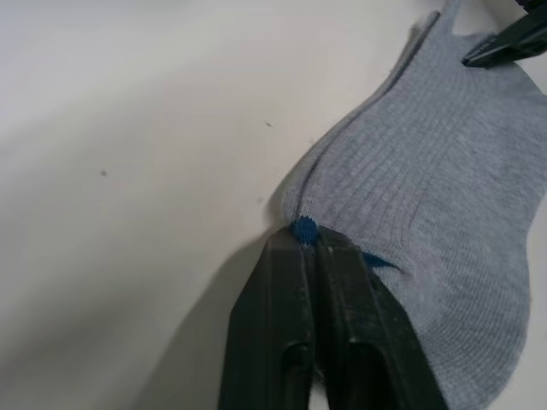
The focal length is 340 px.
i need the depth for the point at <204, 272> 9.3 centimeters
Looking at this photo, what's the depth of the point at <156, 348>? 8.2 centimeters
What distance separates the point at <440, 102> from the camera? 15.2 centimeters
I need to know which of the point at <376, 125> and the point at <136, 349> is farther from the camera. the point at <376, 125>
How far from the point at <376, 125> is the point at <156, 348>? 10.3 centimeters
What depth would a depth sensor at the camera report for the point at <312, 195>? 10.1 centimeters
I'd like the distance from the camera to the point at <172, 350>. 8.3 centimeters
